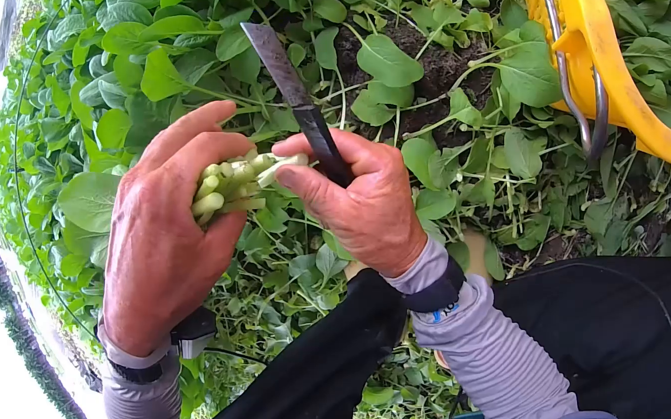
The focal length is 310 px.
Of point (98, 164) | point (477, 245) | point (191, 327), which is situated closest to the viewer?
point (191, 327)

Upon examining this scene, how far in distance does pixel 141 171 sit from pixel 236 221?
0.073 meters

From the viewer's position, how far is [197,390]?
60.3 centimetres

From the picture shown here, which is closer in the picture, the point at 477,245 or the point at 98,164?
the point at 98,164

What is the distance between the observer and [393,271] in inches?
9.32

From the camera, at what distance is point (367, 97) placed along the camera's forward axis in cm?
37.9

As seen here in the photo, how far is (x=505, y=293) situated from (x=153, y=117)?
0.524m

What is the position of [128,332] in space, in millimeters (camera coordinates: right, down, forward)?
(-130, 75, 149)

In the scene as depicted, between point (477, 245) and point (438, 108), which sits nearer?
point (438, 108)

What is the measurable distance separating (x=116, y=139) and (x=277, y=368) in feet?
1.118

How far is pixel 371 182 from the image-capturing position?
0.219 m

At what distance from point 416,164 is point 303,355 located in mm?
253

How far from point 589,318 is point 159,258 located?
0.441 meters

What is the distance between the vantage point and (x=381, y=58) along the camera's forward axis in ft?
1.013

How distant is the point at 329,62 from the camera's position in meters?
0.381

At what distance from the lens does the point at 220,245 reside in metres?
0.182

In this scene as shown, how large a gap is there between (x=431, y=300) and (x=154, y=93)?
0.356 m

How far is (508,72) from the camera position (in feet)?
0.825

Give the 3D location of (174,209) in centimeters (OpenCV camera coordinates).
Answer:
(-8.5, -0.1, 14.7)

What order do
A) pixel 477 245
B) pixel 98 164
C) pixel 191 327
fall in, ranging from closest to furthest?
1. pixel 191 327
2. pixel 98 164
3. pixel 477 245

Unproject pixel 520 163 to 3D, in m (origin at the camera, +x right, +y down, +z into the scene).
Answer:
(0.244, -0.065, 0.350)

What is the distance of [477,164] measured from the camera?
1.231 ft
